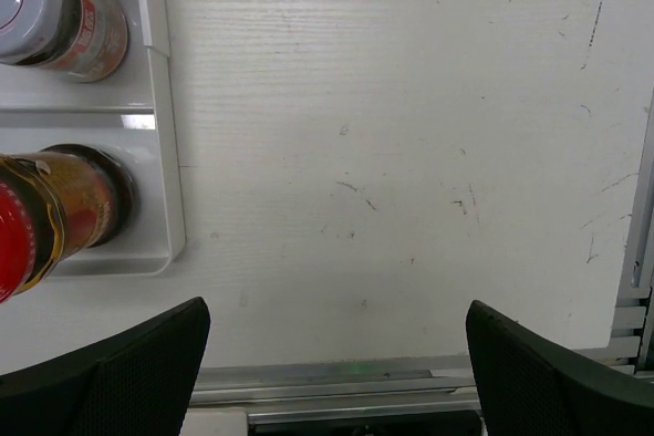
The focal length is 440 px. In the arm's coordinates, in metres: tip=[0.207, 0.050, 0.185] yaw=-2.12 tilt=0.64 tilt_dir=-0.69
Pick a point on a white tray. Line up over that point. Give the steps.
White tray: at (118, 115)
Spot straight below the gripper: (320, 223)
Offset right in the picture ≈ -0.133 m
Offset up in the picture ≈ 0.075 m
Picture right, in the arm's axes = (cos(yaw), sin(yaw)) = (cos(-2.12), sin(-2.12)) = (-0.522, -0.853)
Picture up, in the arm's axes = (-sin(yaw), cos(yaw)) = (0.853, -0.522)
Move = offset right × picture right + offset up × picture up = -0.133 × (-0.522, -0.853) + 0.075 × (0.853, -0.522) = (0.133, 0.074) m
Target = tip + move = (0.207, 0.050) + (0.133, 0.074) = (0.340, 0.124) m
Distance to move = √(0.133² + 0.074²) = 0.152 m
Lined up before the move (within 0.02 m)? 0.152 ≥ 0.02, so no
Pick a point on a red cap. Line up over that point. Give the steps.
Red cap: at (18, 240)
Spot straight below the gripper: (320, 223)
Offset right in the picture ≈ -0.124 m
Offset up in the picture ≈ 0.018 m, ignoring height (the point only appears below the landing spot because of the viewpoint)
Picture right, in the arm's axes = (cos(yaw), sin(yaw)) = (cos(-2.12), sin(-2.12)) = (-0.522, -0.853)
Picture up, in the arm's axes = (-sin(yaw), cos(yaw)) = (0.853, -0.522)
Move = offset right × picture right + offset up × picture up = -0.124 × (-0.522, -0.853) + 0.018 × (0.853, -0.522) = (0.080, 0.096) m
Target = tip + move = (0.207, 0.050) + (0.080, 0.096) = (0.287, 0.146) m
Distance to move = √(0.080² + 0.096²) = 0.125 m
Lined up before the move (within 0.02 m)? 0.125 ≥ 0.02, so no
